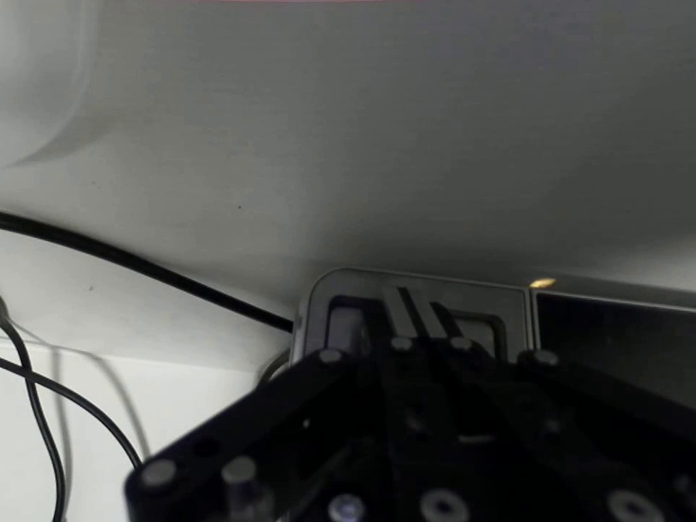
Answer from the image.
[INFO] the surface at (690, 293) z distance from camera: 21 centimeters
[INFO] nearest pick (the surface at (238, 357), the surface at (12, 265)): the surface at (12, 265)
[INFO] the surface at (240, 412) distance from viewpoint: 10 centimeters
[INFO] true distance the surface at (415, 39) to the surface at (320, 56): 2 centimeters
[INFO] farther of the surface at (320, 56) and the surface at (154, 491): the surface at (320, 56)
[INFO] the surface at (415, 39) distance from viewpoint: 10 centimeters
